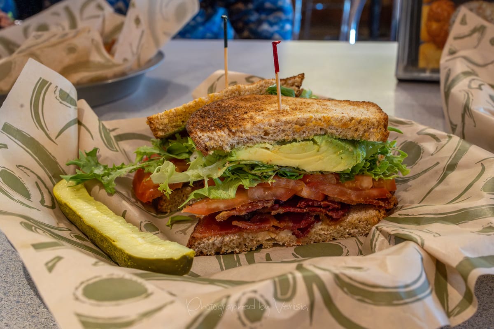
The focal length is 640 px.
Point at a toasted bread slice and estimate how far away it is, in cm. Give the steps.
Pixel: (284, 123)
Edge pixels: (186, 126), (386, 117)
Size in pixels = √((386 − 186)² + (126 − 117)²) = 200 px
Real size ≈ 11.2 cm
Depth = focal length × real size ÷ size in pixels = 640 × 11.2 ÷ 200 = 35.8 cm
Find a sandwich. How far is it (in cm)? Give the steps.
Pixel: (284, 171)
Edge pixels: (156, 183), (405, 156)
Size in pixels = √((405 − 156)² + (183 − 156)²) = 250 px
Real size ≈ 14.3 cm
Depth = focal length × real size ÷ size in pixels = 640 × 14.3 ÷ 250 = 36.6 cm
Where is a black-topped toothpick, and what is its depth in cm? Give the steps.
Pixel: (225, 47)
Edge pixels: (224, 15), (226, 87)
Size in pixels = √((226 − 224)² + (87 − 15)²) = 72 px
Real size ≈ 4.7 cm
Depth = focal length × real size ÷ size in pixels = 640 × 4.7 ÷ 72 = 41.8 cm
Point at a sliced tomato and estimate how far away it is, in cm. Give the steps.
Pixel: (350, 193)
Edge pixels: (314, 188), (389, 195)
Size in pixels = √((389 − 314)² + (195 − 188)²) = 75 px
Real size ≈ 4.4 cm
Depth = focal length × real size ÷ size in pixels = 640 × 4.4 ÷ 75 = 37.5 cm
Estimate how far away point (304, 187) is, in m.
0.359
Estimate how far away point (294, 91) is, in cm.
43.0
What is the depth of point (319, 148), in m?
0.355
